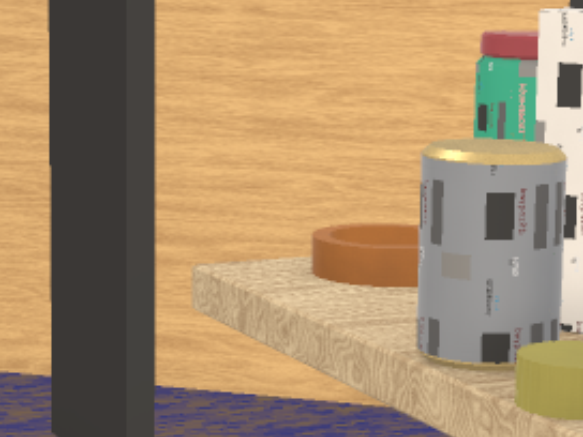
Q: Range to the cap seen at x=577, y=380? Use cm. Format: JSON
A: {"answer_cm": 84.8}
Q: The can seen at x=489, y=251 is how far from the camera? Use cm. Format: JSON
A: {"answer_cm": 92.9}
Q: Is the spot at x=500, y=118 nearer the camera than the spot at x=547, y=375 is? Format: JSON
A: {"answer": false}
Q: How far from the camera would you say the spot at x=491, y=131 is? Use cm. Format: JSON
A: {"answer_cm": 119.8}
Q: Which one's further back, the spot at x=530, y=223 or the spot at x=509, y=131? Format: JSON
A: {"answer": "spot at x=509, y=131"}
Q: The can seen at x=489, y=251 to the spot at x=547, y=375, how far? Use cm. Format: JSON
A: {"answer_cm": 9.6}
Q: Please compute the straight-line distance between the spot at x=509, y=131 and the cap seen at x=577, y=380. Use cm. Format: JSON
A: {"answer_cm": 36.6}
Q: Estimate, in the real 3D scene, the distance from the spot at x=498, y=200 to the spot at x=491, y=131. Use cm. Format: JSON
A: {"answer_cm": 27.8}
